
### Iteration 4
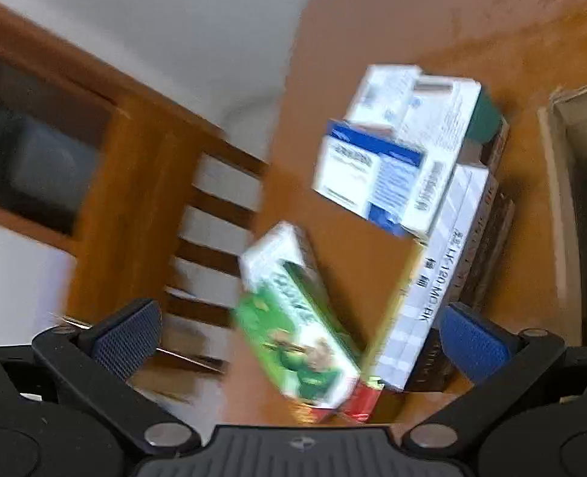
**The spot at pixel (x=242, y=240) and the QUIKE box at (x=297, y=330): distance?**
Approximately 57.8 inches.

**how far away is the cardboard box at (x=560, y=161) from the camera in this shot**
Approximately 7.5 inches.

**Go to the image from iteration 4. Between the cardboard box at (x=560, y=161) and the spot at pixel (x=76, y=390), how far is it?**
That's roughly 8.5 inches.


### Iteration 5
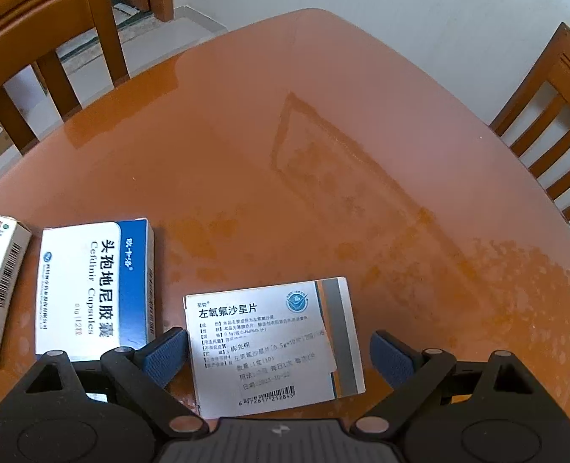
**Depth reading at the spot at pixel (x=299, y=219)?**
Roughly 7.8 inches from the viewpoint.

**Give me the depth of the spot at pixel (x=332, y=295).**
Its depth is about 6.2 inches.

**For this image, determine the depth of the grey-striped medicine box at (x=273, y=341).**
Somewhere near 5.7 inches.

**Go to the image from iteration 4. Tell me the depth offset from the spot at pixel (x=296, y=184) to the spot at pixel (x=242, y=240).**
That's about 52.3 inches.

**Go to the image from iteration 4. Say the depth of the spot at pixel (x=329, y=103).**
Depth: 19.5 inches.


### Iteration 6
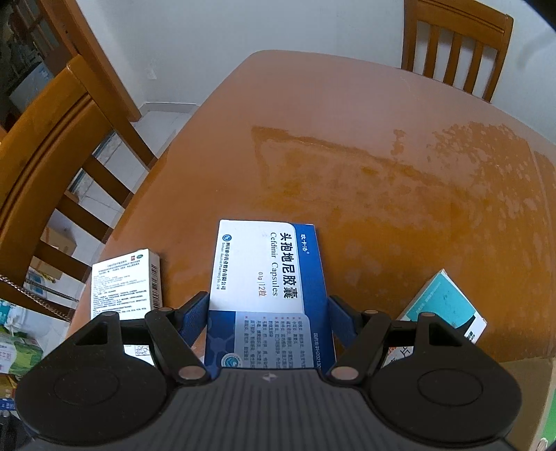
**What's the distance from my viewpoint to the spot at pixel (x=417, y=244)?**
7.6 inches or so.

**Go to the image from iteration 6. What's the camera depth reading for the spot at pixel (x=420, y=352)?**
2.4 inches.

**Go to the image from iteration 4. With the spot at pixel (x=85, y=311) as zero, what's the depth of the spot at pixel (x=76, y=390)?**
My estimate is -19.2 inches.

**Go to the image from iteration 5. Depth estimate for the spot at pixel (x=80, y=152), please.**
7.6 inches.

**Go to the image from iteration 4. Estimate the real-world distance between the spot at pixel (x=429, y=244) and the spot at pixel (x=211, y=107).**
Straight line: 78.9 inches.

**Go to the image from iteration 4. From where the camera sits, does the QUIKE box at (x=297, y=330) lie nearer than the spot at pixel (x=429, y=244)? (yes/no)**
no

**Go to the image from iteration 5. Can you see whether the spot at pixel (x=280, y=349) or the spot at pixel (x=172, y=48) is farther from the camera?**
I think the spot at pixel (x=172, y=48).

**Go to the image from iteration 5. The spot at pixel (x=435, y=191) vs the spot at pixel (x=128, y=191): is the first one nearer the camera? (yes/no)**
no

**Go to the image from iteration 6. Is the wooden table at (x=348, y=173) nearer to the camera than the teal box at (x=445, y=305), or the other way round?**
The teal box, I think.

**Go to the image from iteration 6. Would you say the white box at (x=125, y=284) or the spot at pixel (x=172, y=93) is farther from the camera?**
Probably the spot at pixel (x=172, y=93).

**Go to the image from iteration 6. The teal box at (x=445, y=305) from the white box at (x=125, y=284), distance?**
Around 9.7 inches, point to point.

